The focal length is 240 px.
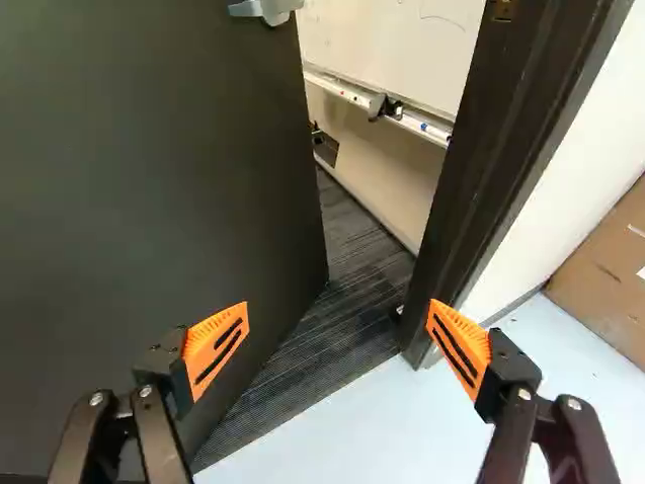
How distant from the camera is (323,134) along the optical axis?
224.4 cm

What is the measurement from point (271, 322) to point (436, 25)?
3.400 feet

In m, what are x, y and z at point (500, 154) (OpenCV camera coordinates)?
(0.244, -0.120, 0.322)

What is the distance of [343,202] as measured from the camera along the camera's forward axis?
5.373 ft

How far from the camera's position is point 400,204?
4.096 feet

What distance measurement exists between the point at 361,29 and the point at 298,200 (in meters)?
0.719

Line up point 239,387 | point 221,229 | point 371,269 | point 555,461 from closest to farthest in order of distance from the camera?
point 555,461
point 221,229
point 239,387
point 371,269

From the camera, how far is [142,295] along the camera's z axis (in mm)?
451

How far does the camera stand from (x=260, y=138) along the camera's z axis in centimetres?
56.6

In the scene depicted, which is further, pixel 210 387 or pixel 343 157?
pixel 343 157

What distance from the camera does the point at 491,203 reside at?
0.360 m

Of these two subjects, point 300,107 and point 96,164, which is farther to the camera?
point 300,107

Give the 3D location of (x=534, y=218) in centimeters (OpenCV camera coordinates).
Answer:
(38.0, -4.3, 41.4)

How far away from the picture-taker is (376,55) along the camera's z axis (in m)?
0.901

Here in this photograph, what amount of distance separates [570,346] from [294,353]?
3.356 ft

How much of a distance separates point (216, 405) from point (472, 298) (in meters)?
0.820

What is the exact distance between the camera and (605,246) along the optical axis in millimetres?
710
